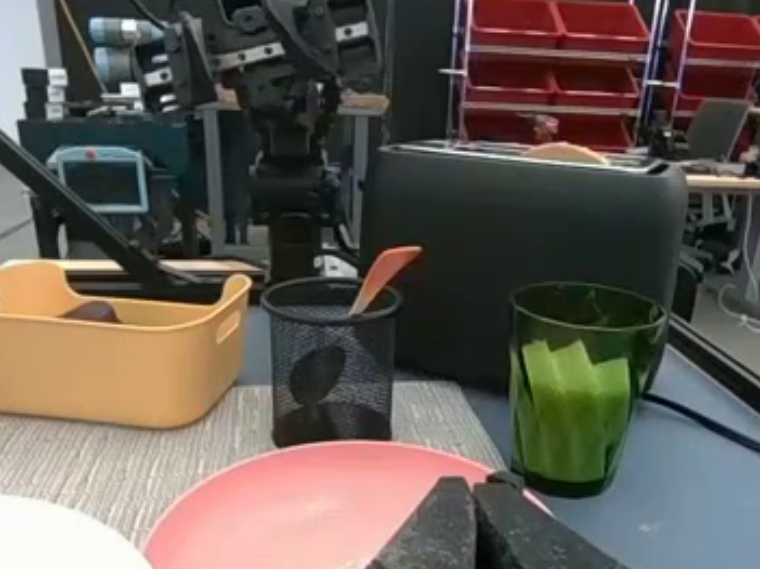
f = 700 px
Robot, how far forward along the gripper's axis is the plate at (330, 539) from your fingertips? No need to be exact. 23 cm
To center the plate at (330, 539) on the gripper's axis, what sideways and vertical motion is required? No need to be exact. 5 cm to the left and 16 cm down
